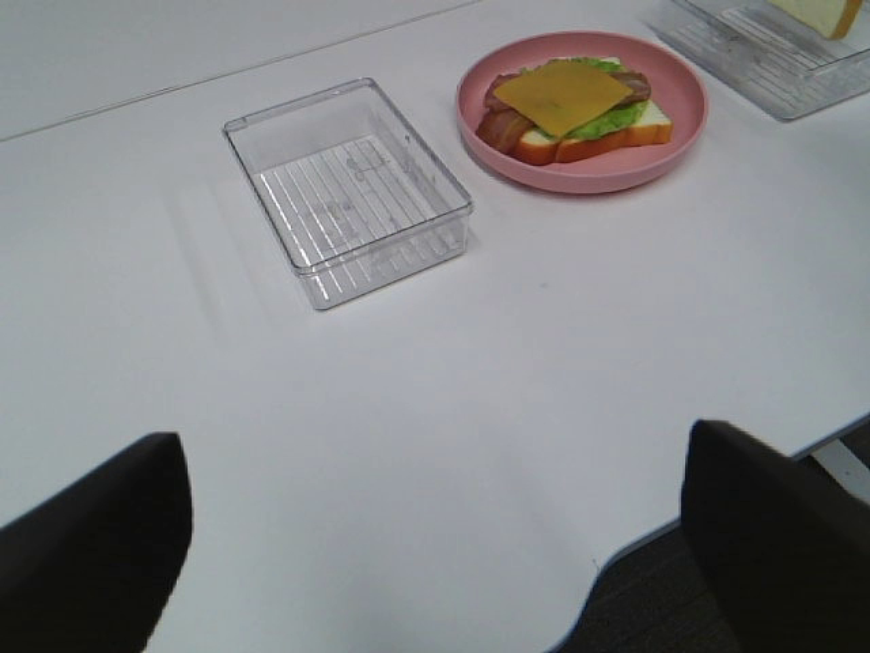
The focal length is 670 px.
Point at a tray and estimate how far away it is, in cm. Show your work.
Location: (363, 207)
Endpoints: (272, 224), (427, 146)
Size in the image = √((427 − 272)² + (224 − 146)²) = 174 px
Physical size ≈ 13.8 cm
Distance = focal length × physical size ÷ size in the image = 670 × 13.8 ÷ 174 = 53.1 cm
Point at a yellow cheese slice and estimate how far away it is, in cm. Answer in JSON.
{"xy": [563, 94], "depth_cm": 56.5}
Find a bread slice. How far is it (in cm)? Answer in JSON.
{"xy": [536, 148], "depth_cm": 54.5}
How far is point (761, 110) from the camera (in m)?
0.593
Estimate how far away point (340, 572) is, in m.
0.353
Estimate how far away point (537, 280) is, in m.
0.478
